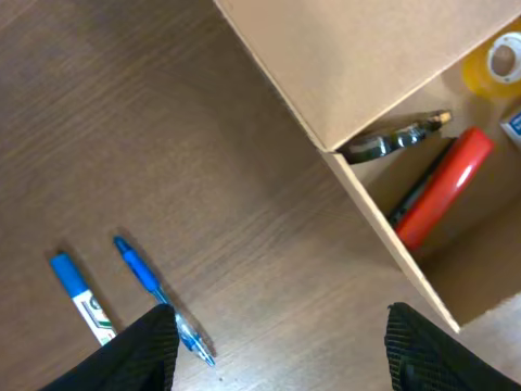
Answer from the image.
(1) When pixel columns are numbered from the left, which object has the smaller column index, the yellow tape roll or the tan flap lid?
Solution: The tan flap lid
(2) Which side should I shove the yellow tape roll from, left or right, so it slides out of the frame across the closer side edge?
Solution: Left
